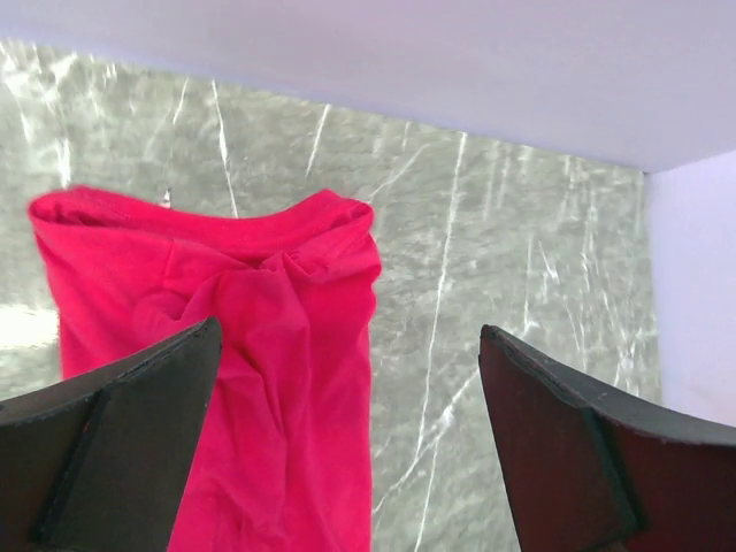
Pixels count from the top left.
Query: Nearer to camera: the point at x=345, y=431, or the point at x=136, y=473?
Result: the point at x=136, y=473
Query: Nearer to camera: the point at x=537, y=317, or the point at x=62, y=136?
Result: the point at x=62, y=136
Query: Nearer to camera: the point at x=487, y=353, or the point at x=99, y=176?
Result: the point at x=487, y=353
